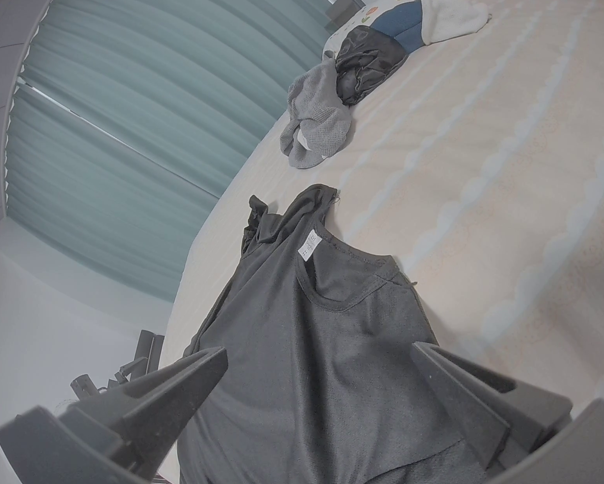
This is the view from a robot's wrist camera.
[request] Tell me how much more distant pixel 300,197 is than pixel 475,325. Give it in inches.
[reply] 6.9
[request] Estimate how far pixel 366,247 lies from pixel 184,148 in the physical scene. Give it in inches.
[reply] 65.1
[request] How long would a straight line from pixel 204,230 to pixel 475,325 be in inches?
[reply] 50.6
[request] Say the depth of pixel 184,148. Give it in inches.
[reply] 52.5
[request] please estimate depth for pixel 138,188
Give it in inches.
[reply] 55.2
